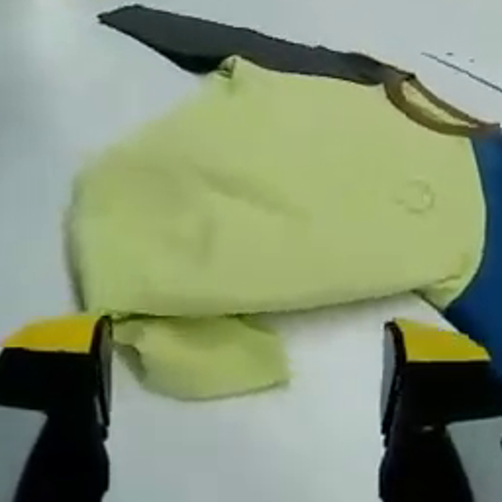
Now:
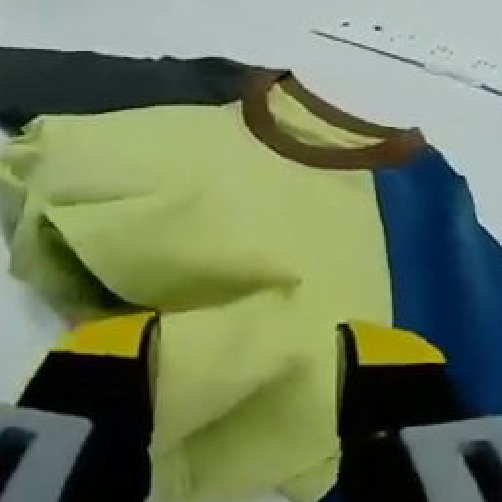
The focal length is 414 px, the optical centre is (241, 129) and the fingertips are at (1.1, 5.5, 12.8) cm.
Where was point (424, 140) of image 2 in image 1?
out of view
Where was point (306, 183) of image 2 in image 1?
[429, 139]
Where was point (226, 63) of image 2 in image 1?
[368, 59]
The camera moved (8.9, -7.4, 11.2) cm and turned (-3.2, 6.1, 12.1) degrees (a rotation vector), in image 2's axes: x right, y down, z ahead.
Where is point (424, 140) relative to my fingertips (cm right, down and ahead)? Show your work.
In image 1: out of view, so can't triangulate
Depth by eye ≈ 24.9 cm
Right of the camera ≈ 11.8 cm
Down from the camera ≈ 0.7 cm
Offset = (right, down, depth) - fingertips = (11.8, 0.7, 24.9) - (1.1, 5.5, 12.8) = (10.7, -4.8, 12.1) cm
If I closed now, would that point be between the fingertips? no
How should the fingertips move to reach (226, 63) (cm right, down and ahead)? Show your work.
In image 1: (368, 59)
Lens distortion: too large to triangulate
Depth by eye ≈ 35.3 cm
Right of the camera = (x - centre x) * depth / focal length = (226 - 241) * 35.3 / 414 = -1.3 cm
Down from the camera = (y - centre y) * depth / focal length = (63 - 129) * 35.3 / 414 = -5.6 cm
Offset = (right, down, depth) - fingertips = (-1.3, -5.6, 35.3) - (1.1, 5.5, 12.8) = (-2.4, -11.1, 22.5) cm
If I closed now, would that point be between the fingertips? no
